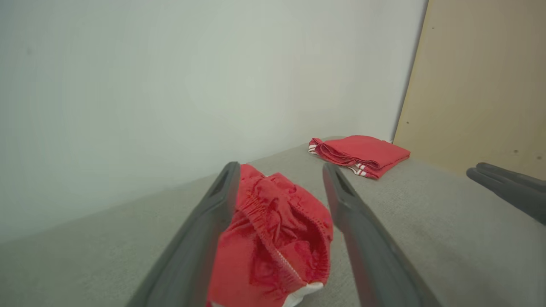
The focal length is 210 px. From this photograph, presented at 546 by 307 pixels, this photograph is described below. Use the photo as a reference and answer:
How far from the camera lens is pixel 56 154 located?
0.394 meters

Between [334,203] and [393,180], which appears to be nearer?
[334,203]

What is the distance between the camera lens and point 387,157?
1.491 ft

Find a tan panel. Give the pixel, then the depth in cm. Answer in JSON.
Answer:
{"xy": [482, 81], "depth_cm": 88.9}

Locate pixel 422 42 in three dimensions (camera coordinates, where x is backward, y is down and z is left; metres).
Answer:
(-1.030, -0.622, -0.768)

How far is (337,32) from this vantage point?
73.3 centimetres

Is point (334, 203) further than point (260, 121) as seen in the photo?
No

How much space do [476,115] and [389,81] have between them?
0.439 m

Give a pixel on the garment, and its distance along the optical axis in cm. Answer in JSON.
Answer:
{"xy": [277, 238], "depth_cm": 20.0}

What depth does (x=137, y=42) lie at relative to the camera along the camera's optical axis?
41.7cm

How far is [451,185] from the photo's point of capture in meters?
0.417

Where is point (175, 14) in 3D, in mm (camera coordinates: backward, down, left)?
(-440, -328, 217)

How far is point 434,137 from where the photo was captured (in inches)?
43.92

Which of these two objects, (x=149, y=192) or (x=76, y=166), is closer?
(x=76, y=166)

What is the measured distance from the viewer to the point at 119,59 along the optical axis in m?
0.409

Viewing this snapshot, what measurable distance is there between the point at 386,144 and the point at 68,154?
0.728m

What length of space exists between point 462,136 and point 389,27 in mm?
658

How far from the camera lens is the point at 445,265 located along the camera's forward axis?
249mm

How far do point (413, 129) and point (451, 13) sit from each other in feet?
1.891
